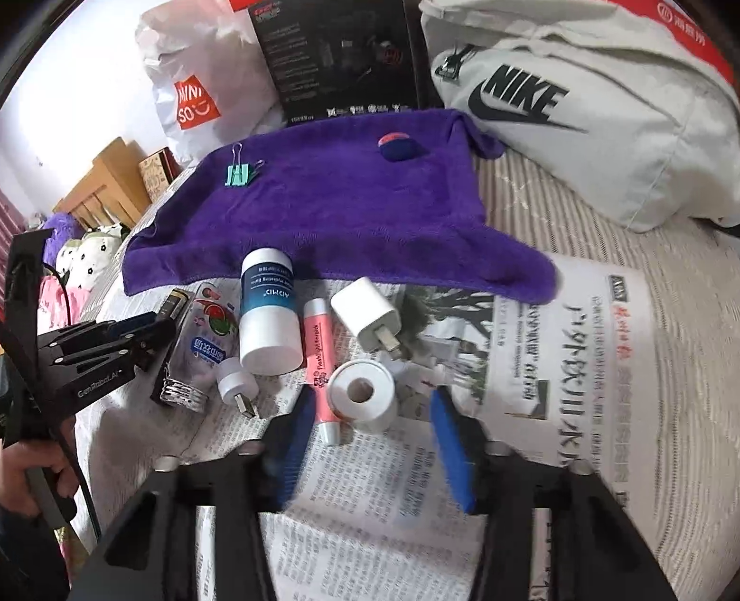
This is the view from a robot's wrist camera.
Question: How far does point [287, 453] lie from the point of view of this shot, in cm? Reply in plain English.
Answer: Point [287, 453] sits about 7.3 centimeters away.

Question: Compare the depth of point [276, 344] and point [323, 304]; which is closer to the camera? Reply in plain English.
Answer: That would be point [276, 344].

Question: Which of point [332, 423] and point [498, 474] is at the front, depth-wise? Reply in plain English.
Answer: Point [498, 474] is nearer the lens.

Question: I want to know how far point [482, 448] is from the camera. (in cm) Reply in plain English.
Answer: It's about 6.8 centimeters away.

Question: Judging from the image, how far is point [287, 453] from point [323, 304], in cm? Reply in plain English.
Answer: 11.2 centimeters

